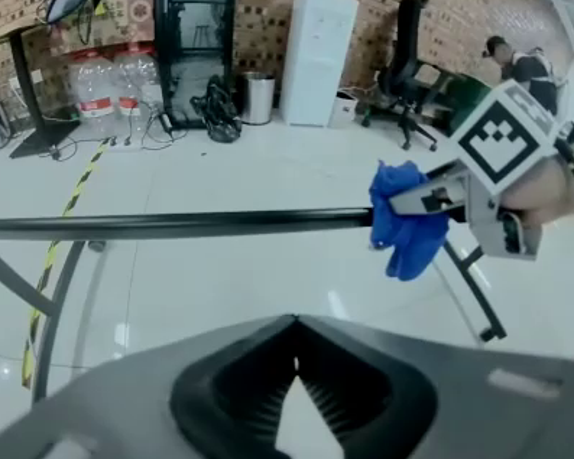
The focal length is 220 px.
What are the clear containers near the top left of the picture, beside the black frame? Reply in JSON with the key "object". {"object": "large plastic bottles"}
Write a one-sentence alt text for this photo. A hand-held gripper with a black and white marker presses a blue cloth against a dark horizontal bar in a room with a shiny white floor.
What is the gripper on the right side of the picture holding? A blue cloth
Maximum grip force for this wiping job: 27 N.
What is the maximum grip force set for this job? The maximum grip force is 27 N.
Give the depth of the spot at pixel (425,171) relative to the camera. 114cm
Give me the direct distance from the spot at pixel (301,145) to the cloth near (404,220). 94cm
